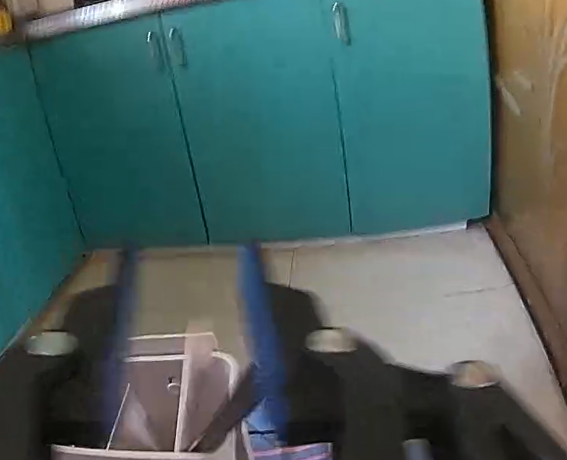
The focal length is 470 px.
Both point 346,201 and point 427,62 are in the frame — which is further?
point 346,201

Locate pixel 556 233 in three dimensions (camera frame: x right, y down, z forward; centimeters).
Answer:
(60.2, 3.8, 90.6)

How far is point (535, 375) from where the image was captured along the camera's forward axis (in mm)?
878

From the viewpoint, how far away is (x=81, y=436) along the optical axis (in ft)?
0.249

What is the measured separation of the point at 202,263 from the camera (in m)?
1.413

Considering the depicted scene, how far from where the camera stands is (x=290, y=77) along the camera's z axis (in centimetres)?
116.3

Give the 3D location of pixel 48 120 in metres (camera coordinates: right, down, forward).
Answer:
(-0.705, -0.315, 1.257)

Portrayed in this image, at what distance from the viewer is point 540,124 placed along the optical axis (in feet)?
3.029

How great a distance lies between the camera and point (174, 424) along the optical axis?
0.294 meters

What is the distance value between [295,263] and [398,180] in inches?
14.87

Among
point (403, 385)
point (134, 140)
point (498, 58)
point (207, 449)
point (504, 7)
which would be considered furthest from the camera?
point (134, 140)

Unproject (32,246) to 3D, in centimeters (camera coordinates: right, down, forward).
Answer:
(-69.3, 6.9, 118.3)

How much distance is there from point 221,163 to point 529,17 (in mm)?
893

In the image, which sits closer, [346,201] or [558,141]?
[558,141]

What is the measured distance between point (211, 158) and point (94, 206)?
425mm

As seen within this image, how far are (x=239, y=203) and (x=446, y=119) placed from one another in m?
0.634

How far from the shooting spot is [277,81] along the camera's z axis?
1.170 m

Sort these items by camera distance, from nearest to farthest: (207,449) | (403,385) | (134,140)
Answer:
(403,385), (207,449), (134,140)

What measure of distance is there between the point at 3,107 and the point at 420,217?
1.217m

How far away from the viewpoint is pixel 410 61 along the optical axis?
1.124 metres

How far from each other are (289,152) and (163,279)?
519mm

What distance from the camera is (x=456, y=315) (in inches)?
42.91

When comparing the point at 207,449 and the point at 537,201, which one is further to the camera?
the point at 537,201
